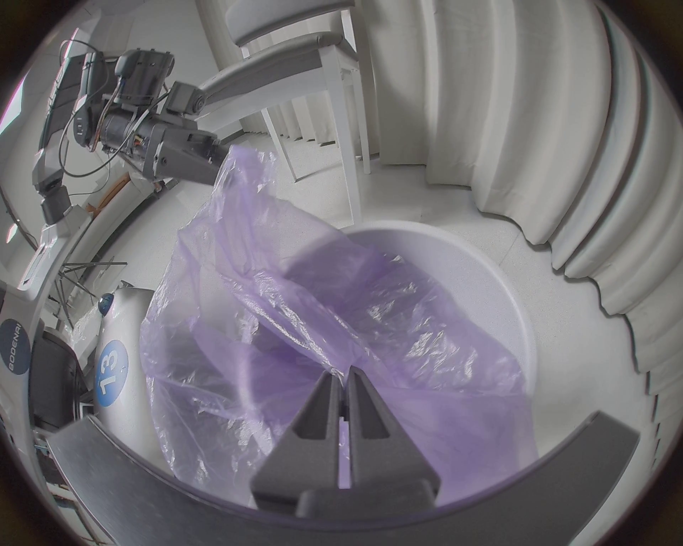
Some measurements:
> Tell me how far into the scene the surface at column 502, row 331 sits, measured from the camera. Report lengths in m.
roughly 0.117 meters
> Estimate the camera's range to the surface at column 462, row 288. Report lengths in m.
roughly 0.159 meters
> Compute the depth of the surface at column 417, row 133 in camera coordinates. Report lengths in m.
roughly 0.543 meters
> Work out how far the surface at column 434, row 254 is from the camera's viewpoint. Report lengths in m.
roughly 0.164 meters
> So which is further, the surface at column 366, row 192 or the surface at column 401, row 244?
the surface at column 366, row 192
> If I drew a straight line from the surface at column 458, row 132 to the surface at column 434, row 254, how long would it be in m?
roughly 0.522 meters
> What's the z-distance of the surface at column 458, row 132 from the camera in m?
roughly 0.396 meters
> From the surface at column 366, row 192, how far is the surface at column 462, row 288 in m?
roughly 0.550 meters
